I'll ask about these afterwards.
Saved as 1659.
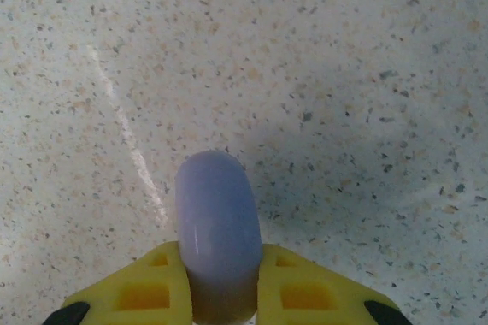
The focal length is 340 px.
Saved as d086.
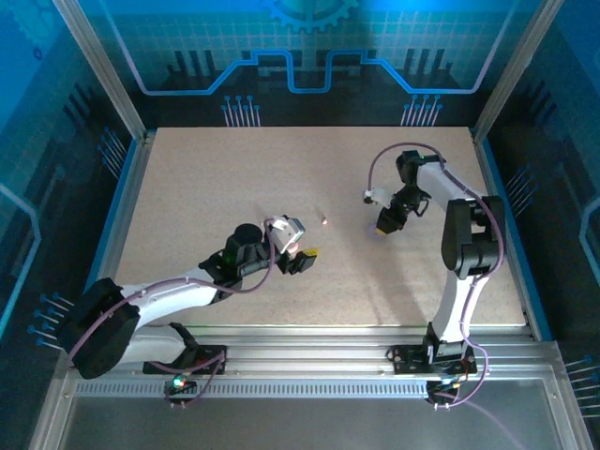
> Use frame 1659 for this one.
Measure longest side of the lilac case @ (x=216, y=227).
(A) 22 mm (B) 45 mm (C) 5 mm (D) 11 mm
B
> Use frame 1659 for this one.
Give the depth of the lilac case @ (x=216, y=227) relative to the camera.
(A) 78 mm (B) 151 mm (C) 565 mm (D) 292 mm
A
